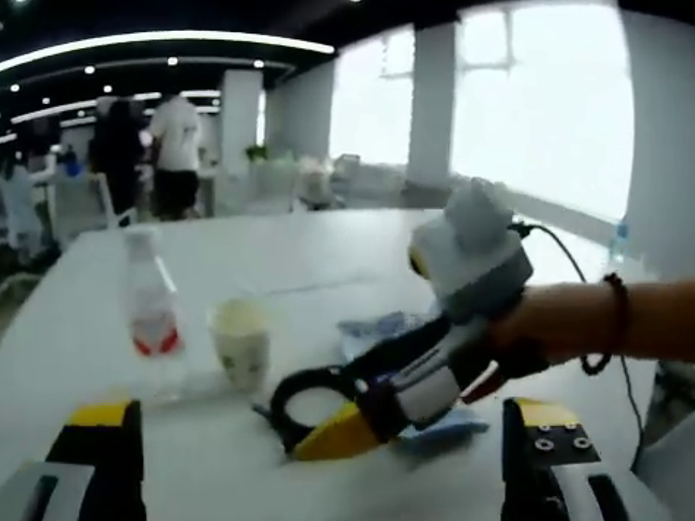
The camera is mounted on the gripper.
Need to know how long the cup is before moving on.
approximately 10.3 centimeters
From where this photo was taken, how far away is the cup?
approximately 27.1 centimeters
